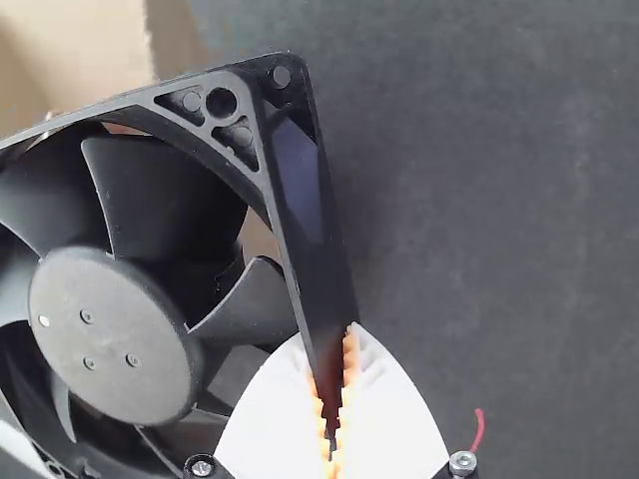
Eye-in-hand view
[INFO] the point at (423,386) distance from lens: 34.6 centimeters.
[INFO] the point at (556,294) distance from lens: 31.5 centimeters.
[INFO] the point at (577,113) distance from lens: 30.7 centimeters.
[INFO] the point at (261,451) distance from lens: 10.4 centimeters.
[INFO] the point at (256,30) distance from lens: 38.7 centimeters.
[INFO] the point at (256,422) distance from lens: 11.2 centimeters.
